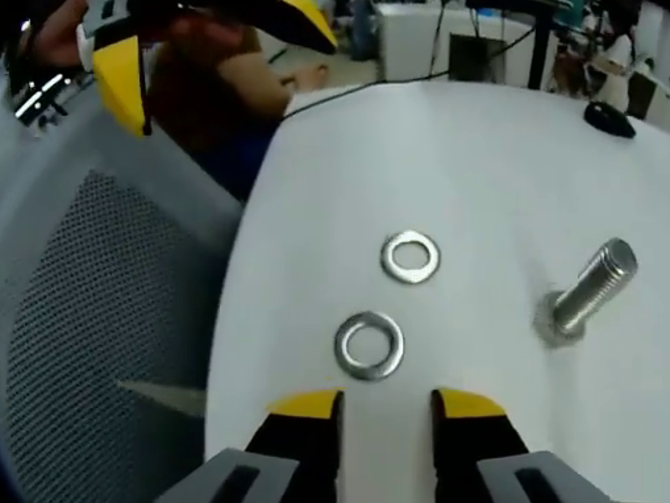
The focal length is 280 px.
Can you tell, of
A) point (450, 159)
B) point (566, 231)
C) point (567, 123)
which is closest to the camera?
point (566, 231)

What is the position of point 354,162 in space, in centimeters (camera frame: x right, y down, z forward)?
(1.5, -7.6, 23.1)

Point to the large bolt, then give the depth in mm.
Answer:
(587, 292), 82 mm

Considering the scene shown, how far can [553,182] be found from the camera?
0.594ft

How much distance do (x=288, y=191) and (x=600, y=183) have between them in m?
0.293

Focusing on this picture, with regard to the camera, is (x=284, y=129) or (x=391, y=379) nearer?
(x=391, y=379)

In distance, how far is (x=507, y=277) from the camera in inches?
5.55

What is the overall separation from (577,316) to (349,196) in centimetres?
16.8

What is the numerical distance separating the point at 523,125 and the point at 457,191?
16.2cm

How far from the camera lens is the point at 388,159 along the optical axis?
0.226 metres

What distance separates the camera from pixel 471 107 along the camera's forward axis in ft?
0.899

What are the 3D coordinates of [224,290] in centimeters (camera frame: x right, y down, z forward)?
(-7.5, 2.5, 17.6)

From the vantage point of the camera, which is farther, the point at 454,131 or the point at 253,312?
the point at 454,131

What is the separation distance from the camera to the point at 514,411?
9.7 cm

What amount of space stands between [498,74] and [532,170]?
195.5 cm

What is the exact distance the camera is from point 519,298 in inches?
5.17

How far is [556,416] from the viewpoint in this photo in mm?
87

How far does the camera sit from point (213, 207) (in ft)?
0.684
